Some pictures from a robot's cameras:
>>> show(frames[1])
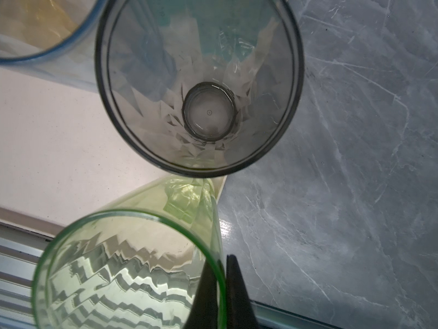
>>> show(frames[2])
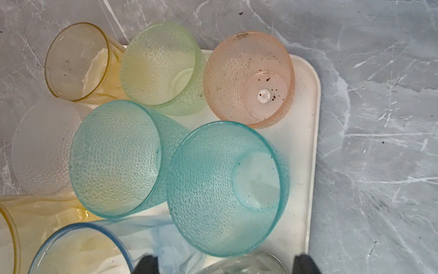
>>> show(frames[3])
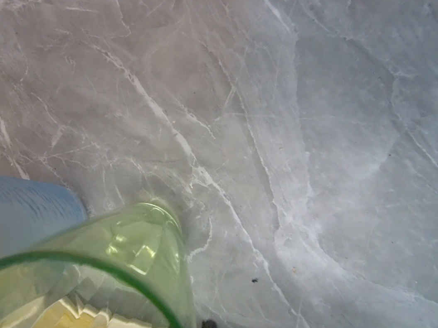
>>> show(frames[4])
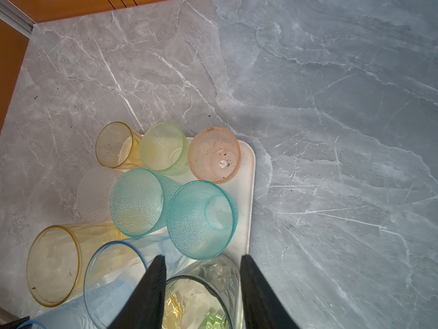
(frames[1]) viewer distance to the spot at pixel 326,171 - 229 millimeters
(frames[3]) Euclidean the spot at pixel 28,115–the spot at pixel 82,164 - 62 millimeters
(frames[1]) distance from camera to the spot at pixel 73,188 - 216 millimeters
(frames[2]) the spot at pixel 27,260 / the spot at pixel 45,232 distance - 24 millimeters
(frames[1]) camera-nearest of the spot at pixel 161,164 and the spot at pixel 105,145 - the spot at pixel 161,164
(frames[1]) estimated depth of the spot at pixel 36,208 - 217 millimeters
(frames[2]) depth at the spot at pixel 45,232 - 262 millimeters
